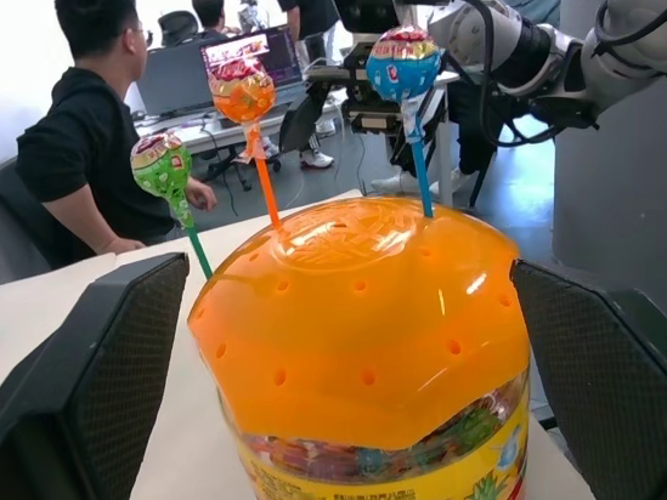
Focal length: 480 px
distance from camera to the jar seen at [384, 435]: 15 centimetres
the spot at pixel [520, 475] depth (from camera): 20 centimetres
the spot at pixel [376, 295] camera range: 16 centimetres
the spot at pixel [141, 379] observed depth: 7 centimetres
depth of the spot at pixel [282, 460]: 17 centimetres
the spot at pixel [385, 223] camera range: 20 centimetres
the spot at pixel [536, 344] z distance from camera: 10 centimetres
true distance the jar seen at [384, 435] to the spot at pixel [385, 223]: 9 centimetres
